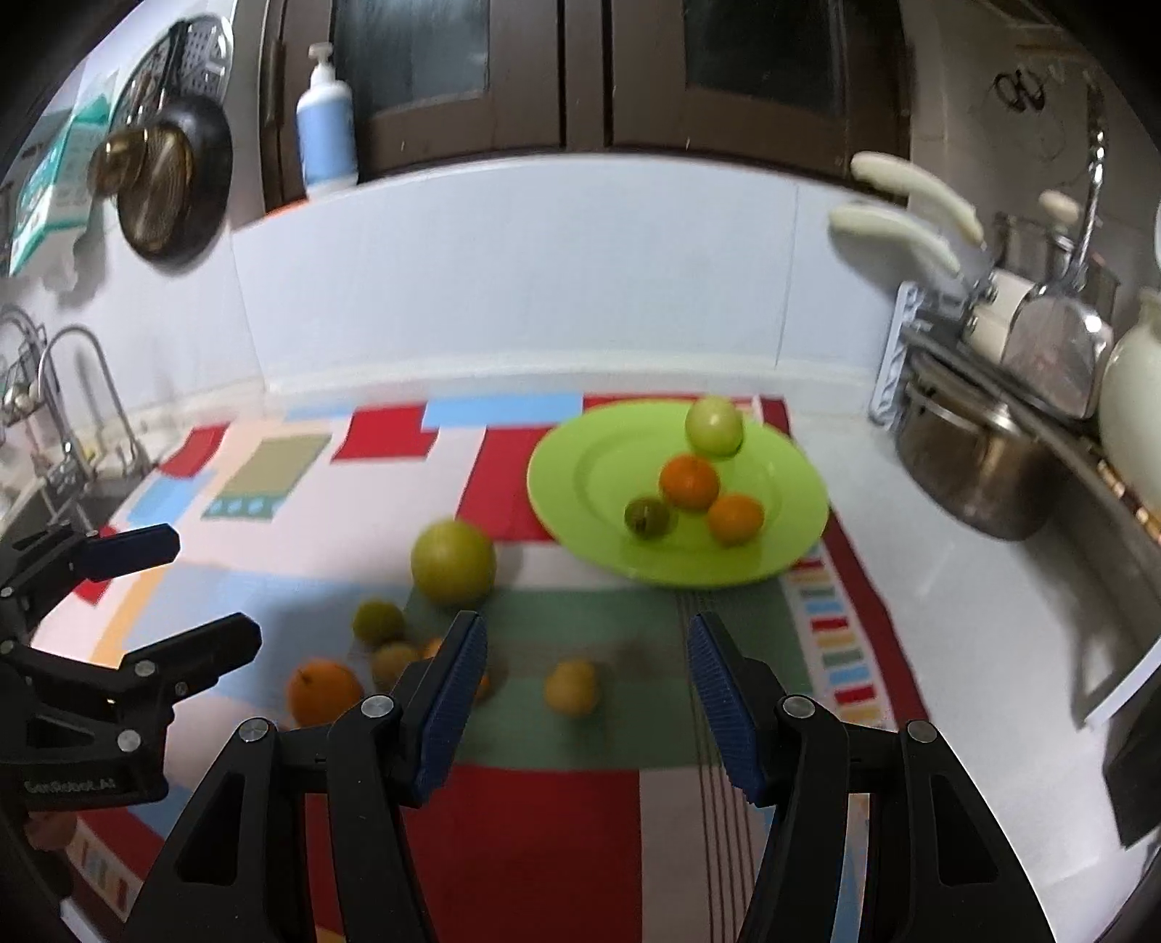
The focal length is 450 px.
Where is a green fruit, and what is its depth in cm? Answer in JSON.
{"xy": [453, 555], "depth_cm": 22.6}
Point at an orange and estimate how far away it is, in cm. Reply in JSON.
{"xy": [687, 482], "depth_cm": 29.0}
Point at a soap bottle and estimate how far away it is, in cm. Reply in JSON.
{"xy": [324, 165], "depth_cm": 29.0}
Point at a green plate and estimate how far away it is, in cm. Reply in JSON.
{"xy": [602, 460], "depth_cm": 35.4}
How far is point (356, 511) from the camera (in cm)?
31.7
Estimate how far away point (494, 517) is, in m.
0.310
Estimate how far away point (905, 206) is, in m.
0.342
